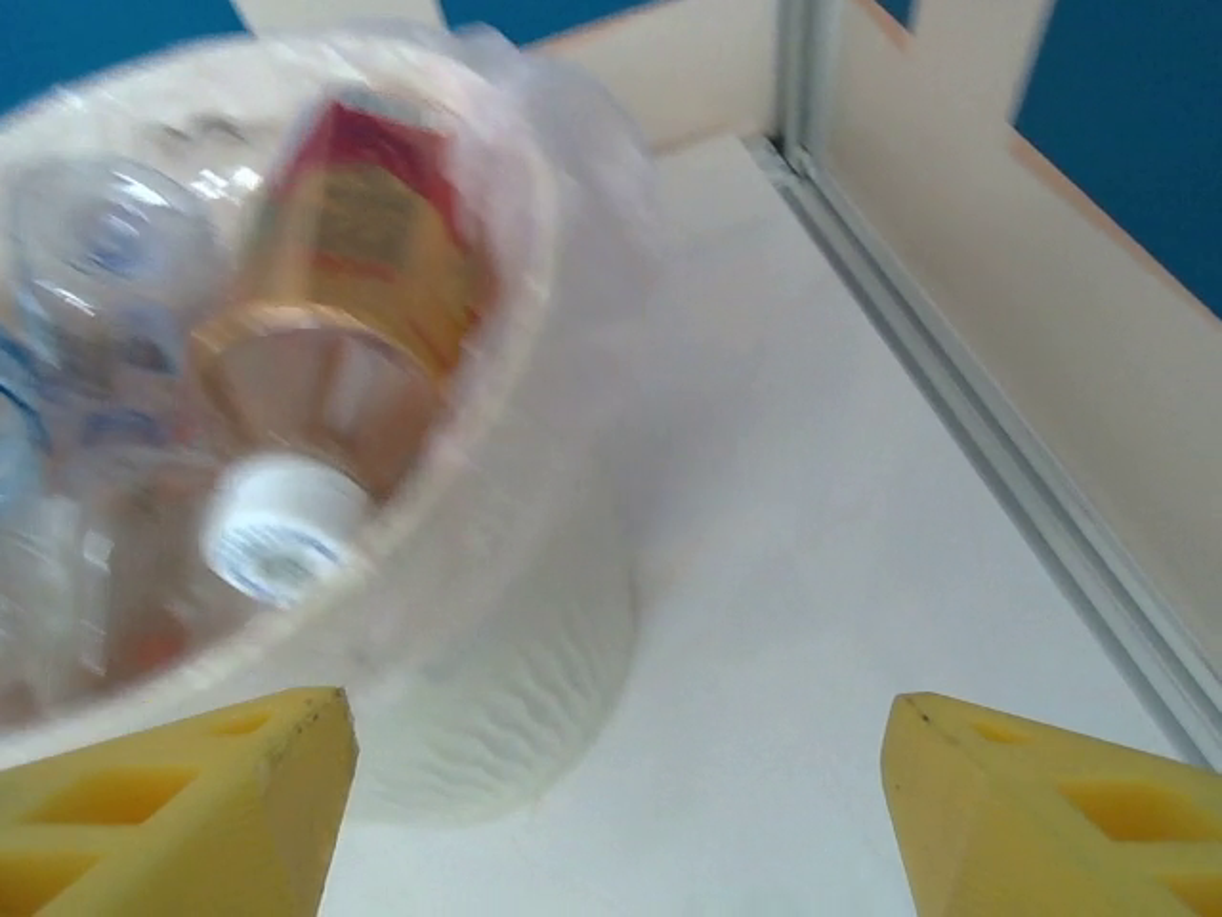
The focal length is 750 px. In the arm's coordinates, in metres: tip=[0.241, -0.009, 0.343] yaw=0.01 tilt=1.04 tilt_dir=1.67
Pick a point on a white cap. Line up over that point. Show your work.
White cap: pixel (283, 528)
Going straight down, the gripper lands at: (715, 878)
Offset right in the picture ≈ -0.073 m
Offset up in the picture ≈ 0.047 m
Picture right, in the arm's axes = (cos(yaw), sin(yaw)) = (cos(0.01), sin(0.01)) = (1.000, 0.010)
Picture up, in the arm's axes = (-sin(yaw), cos(yaw)) = (-0.010, 1.000)
Move = offset right × picture right + offset up × picture up = -0.073 × (1.000, 0.010) + 0.047 × (-0.010, 1.000) = (-0.073, 0.046) m
New position = tip + move = (0.241, -0.009) + (-0.073, 0.046) = (0.168, 0.037) m
Length of the move = √((-0.073)² + 0.046²) = 0.086 m
Lined up before the move (within 0.02 m)? 0.086 ≥ 0.02, so no
